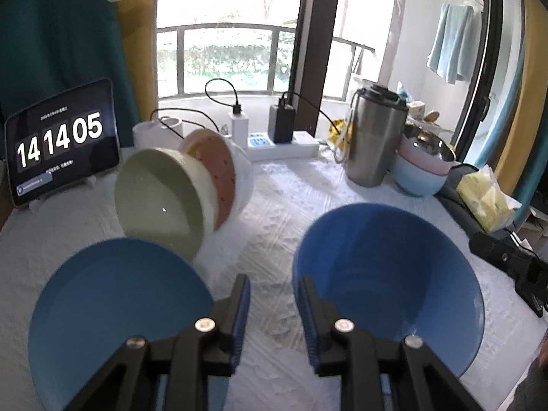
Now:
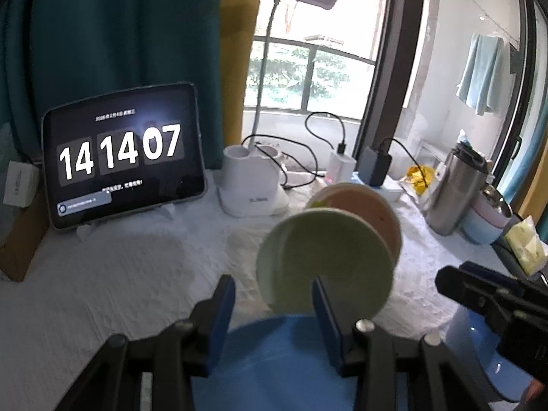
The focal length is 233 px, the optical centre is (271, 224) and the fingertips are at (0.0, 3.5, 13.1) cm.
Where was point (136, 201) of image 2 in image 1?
[70, 177]
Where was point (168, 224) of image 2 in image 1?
[89, 192]
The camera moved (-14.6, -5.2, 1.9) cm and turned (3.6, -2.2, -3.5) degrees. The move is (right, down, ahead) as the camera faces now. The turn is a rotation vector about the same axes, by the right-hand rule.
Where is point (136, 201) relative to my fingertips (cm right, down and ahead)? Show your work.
Same point in image 1: (70, 177)
Lens distortion: too large to triangulate
Depth ~ 28.1 cm
Right of the camera ~ -18.7 cm
Down from the camera ~ -3.2 cm
From the fingertips = (right, down, depth) - fingertips = (-18.7, -3.2, 28.1) - (0.0, 3.5, 13.1) = (-18.7, -6.7, 15.0) cm
Between the fingers? no
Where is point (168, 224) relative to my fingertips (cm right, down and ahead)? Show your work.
Same point in image 1: (89, 192)
Lens distortion: too large to triangulate
Depth ~ 28.9 cm
Right of the camera ~ -13.7 cm
Down from the camera ~ 0.1 cm
From the fingertips = (right, down, depth) - fingertips = (-13.7, 0.1, 28.9) - (0.0, 3.5, 13.1) = (-13.7, -3.4, 15.8) cm
Between the fingers? no
